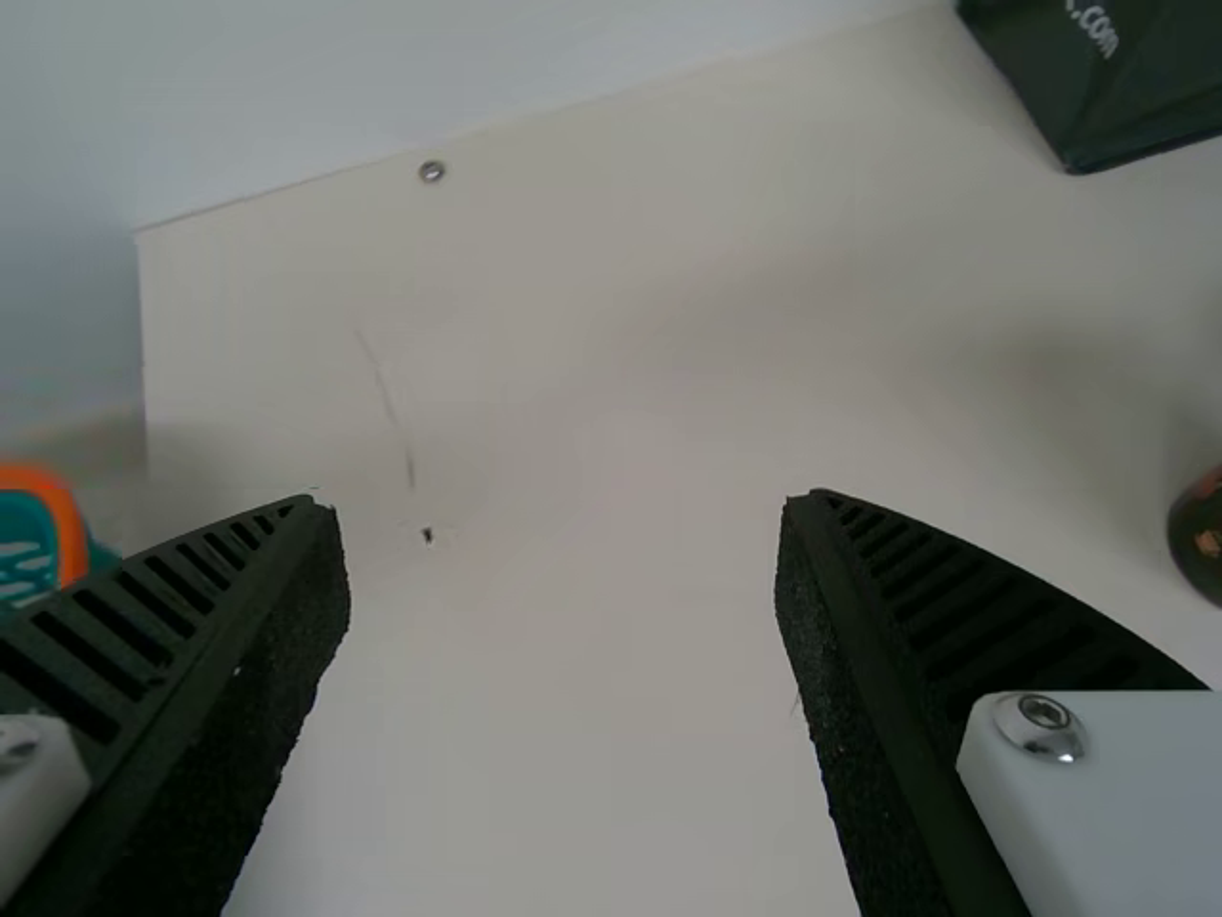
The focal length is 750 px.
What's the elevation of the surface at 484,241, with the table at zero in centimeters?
0.0 centimetres
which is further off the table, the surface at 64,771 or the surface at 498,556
The surface at 64,771
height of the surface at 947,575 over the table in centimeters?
22.6 centimetres
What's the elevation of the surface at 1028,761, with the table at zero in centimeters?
25.2 centimetres
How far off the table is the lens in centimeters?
32.3 centimetres
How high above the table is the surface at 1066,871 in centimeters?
25.7 centimetres
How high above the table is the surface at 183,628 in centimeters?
23.7 centimetres
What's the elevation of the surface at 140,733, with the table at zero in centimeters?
25.0 centimetres
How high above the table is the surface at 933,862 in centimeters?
25.1 centimetres
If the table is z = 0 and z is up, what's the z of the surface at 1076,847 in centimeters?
25.7 centimetres
